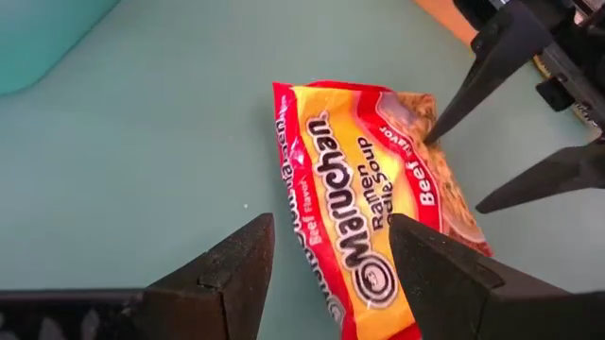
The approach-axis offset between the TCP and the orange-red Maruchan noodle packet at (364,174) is 4 cm.
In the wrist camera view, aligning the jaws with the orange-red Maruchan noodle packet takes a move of 2 cm to the right and 1 cm up.
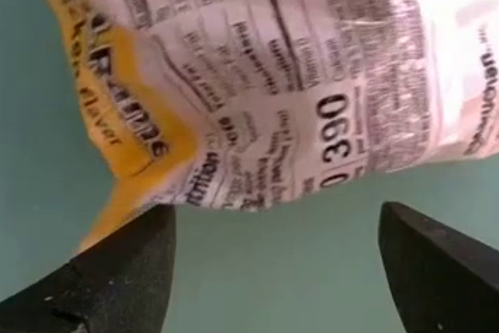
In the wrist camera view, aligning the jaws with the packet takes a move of 0 cm to the right and 5 cm up.
